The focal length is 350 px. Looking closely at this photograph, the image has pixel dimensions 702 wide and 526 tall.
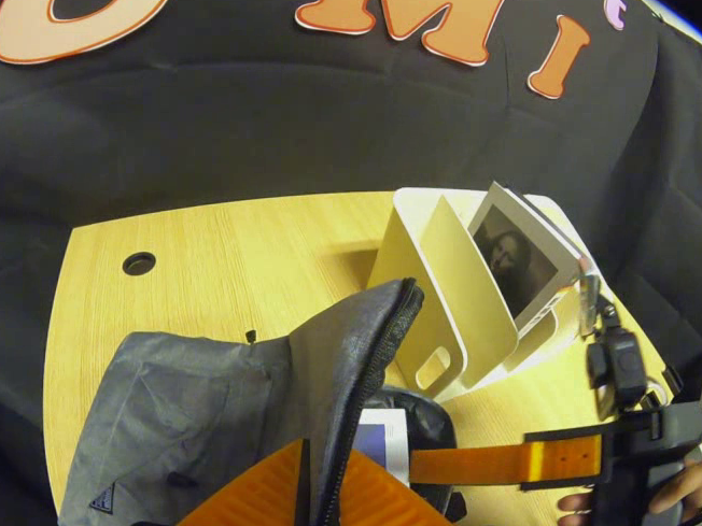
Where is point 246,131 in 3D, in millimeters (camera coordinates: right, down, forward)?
(-167, -256, 522)

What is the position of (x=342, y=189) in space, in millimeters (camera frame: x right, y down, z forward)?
(-15, -178, 719)

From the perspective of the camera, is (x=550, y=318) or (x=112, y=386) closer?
(x=112, y=386)

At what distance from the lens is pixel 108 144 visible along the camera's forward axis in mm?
417

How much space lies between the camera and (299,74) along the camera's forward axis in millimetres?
469

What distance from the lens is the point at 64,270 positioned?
1.438 ft

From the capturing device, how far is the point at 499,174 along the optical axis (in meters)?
0.833

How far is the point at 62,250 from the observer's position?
0.507 metres

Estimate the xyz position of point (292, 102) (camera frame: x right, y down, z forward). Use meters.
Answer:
(-0.087, -0.304, 0.508)

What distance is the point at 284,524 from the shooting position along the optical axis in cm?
6.6

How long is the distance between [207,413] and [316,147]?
52.6cm

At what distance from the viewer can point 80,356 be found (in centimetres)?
34.1

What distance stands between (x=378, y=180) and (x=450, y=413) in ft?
1.782

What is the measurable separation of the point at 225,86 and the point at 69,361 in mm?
504

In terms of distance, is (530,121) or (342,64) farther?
(530,121)

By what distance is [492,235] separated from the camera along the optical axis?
44.3cm

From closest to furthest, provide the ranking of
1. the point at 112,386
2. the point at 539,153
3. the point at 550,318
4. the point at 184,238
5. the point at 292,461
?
1. the point at 292,461
2. the point at 112,386
3. the point at 550,318
4. the point at 184,238
5. the point at 539,153

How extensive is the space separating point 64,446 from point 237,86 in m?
0.612

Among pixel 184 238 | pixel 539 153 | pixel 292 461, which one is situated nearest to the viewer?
pixel 292 461

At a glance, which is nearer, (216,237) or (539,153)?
(216,237)

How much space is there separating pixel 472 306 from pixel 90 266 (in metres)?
0.597

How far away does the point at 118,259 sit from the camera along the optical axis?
1.589 feet

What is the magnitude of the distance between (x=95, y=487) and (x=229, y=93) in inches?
24.08
